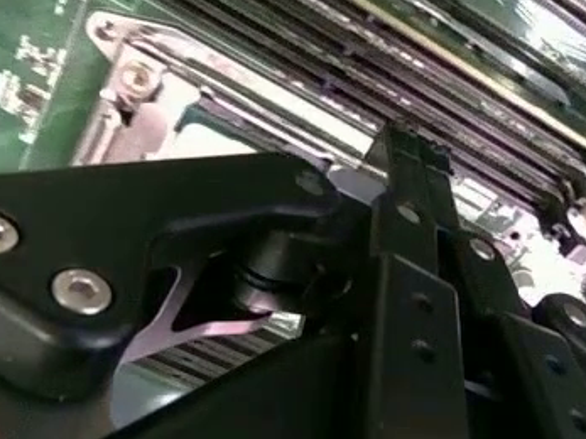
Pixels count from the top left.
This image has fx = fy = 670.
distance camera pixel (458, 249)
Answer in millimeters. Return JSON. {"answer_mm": 116}
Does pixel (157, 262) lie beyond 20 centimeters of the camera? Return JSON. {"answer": false}
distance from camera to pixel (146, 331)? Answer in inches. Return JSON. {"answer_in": 3.8}
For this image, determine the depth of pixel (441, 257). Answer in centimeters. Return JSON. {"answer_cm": 11.7}
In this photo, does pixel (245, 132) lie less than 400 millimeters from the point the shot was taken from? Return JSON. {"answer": true}
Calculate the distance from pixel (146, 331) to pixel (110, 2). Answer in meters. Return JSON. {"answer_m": 0.101}
